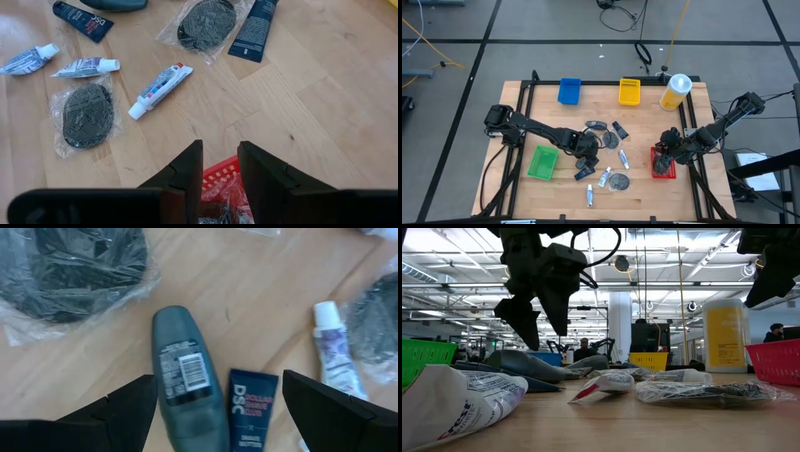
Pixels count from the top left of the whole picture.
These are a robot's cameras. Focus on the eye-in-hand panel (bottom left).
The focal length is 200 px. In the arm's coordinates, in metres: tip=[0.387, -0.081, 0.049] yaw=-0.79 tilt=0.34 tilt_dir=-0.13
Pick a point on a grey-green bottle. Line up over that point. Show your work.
Grey-green bottle: at (183, 383)
Going straight down, the gripper lands at: (205, 365)
Offset right in the picture ≈ -0.016 m
Offset up in the picture ≈ -0.010 m
Picture right, in the arm's axes = (cos(yaw), sin(yaw)) = (cos(-0.79), sin(-0.79)) = (0.704, -0.710)
Picture up, in the arm's axes = (-sin(yaw), cos(yaw)) = (0.710, 0.704)
Move = offset right * picture right + offset up * picture up = -0.016 * (0.704, -0.710) + (-0.010) * (0.710, 0.704) = (-0.018, 0.004) m
Goal = tip + move = (0.387, -0.081) + (-0.018, 0.004) = (0.369, -0.077) m
Distance to move = sqrt((-0.018)^2 + 0.004^2) = 0.018 m
Already lined up (within 0.02 m)? 0.018 < 0.02, so yes
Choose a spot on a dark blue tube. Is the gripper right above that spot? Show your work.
Dark blue tube: at (253, 411)
Going straight down, the gripper lands at: (205, 365)
Offset right in the picture ≈ 0.045 m
Offset up in the picture ≈ -0.046 m
Picture right, in the arm's axes = (cos(yaw), sin(yaw)) = (cos(-0.79), sin(-0.79)) = (0.704, -0.710)
Picture up, in the arm's axes = (-sin(yaw), cos(yaw)) = (0.710, 0.704)
Move = offset right * picture right + offset up * picture up = 0.045 * (0.704, -0.710) + (-0.046) * (0.710, 0.704) = (-0.001, -0.064) m
Goal = tip + move = (0.387, -0.081) + (-0.001, -0.064) = (0.386, -0.145) m
Distance to move = sqrt((-0.001)^2 + (-0.064)^2) = 0.064 m
Lined up (within 0.02 m)? 0.064 >= 0.02, so no
